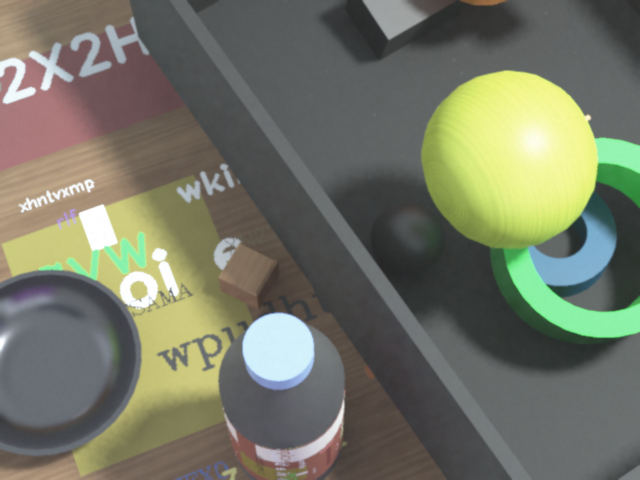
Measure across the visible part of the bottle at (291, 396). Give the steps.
True span ≈ 5.5 cm
Edges: (220, 396), (343, 396)
Apparent span = 343 - 220 = 123 px
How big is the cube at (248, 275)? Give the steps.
True span ≈ 2.8 cm
Edges: (237, 298), (261, 252)
Apparent span = sqrt((261 - 237)^2 + (298 - 252)^2) = 52 px
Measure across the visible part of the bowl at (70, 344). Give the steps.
True span ≈ 9.6 cm
Edges: (70, 271), (70, 449)
Apparent span = 449 - 271 = 178 px
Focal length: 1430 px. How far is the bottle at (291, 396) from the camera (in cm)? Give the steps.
Distance from the camera = focal length * true span / apparent span = 1430 * 5.5 / 123 = 63.9 cm
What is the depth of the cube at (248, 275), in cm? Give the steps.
Distance from the camera = focal length * true span / apparent span = 1430 * 2.8 / 52 = 77.0 cm
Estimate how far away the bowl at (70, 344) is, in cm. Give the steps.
Distance from the camera = focal length * true span / apparent span = 1430 * 9.6 / 178 = 77.1 cm
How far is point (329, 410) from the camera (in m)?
0.640
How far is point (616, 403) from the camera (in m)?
0.752
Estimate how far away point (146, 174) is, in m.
0.807
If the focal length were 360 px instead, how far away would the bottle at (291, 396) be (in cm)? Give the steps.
Distance from the camera = focal length * true span / apparent span = 360 * 5.5 / 123 = 16.1 cm
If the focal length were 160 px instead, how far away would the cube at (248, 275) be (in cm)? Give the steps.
Distance from the camera = focal length * true span / apparent span = 160 * 2.8 / 52 = 8.6 cm
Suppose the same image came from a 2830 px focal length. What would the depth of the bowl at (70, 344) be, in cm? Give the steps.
Distance from the camera = focal length * true span / apparent span = 2830 * 9.6 / 178 = 152.6 cm
